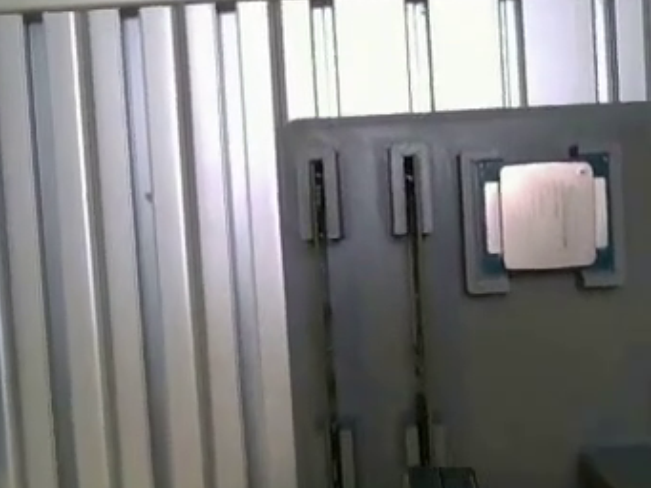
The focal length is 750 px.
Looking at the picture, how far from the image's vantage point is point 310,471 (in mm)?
318

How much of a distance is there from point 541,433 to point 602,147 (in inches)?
4.77

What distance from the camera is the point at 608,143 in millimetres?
296

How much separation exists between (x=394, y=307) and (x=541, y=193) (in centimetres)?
7.5

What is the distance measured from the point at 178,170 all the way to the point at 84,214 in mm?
44

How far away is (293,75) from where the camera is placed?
12.60 inches

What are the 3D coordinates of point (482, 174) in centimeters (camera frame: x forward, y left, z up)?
(29.8, -6.3, 2.8)

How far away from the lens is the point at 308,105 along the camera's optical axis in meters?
0.319

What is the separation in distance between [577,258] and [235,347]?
0.480 feet

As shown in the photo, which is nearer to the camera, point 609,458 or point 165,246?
point 609,458

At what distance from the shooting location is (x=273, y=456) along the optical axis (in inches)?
12.70

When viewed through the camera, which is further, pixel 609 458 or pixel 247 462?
pixel 247 462

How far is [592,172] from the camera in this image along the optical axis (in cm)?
29.5

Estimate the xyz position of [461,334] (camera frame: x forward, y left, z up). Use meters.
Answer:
(0.309, -0.057, -0.038)

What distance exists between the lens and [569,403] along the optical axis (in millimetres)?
307

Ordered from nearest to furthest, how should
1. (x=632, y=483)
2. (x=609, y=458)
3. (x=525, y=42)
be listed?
(x=632, y=483), (x=609, y=458), (x=525, y=42)

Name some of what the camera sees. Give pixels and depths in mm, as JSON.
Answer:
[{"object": "ram", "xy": [420, 340], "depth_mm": 306}, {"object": "square processor", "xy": [546, 218], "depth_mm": 294}, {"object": "slatted table", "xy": [157, 275], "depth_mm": 326}, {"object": "grey holder", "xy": [537, 406], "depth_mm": 308}]

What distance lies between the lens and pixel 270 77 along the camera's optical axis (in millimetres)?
321
